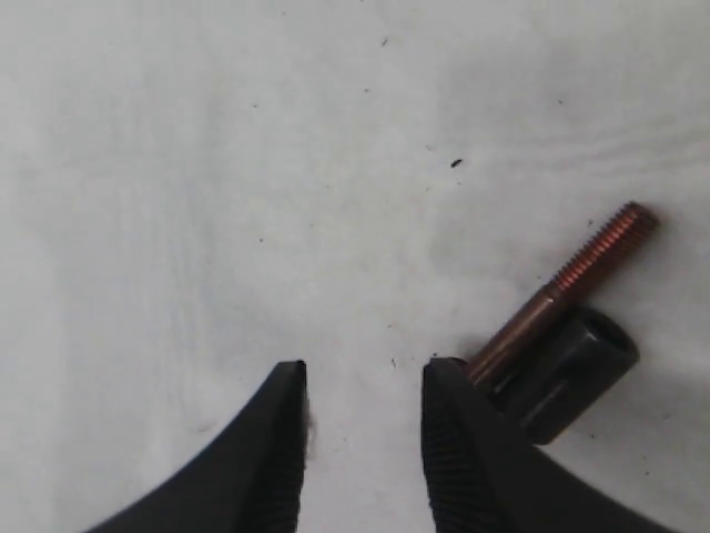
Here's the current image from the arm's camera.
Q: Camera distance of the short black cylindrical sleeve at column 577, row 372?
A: 5.1 inches.
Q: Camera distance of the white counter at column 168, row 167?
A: 8.3 inches.
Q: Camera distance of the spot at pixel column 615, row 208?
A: 5.0 inches.
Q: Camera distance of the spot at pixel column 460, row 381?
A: 4.2 inches.
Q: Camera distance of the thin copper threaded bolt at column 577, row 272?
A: 5.1 inches.
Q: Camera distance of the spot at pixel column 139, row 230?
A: 9.0 inches.
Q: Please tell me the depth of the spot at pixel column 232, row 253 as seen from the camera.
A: 7.9 inches.
